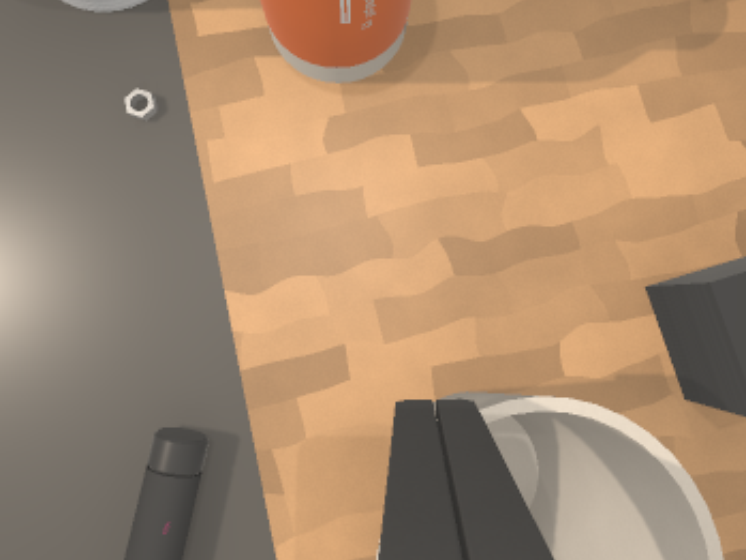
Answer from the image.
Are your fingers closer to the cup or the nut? the cup
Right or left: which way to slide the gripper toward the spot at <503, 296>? right
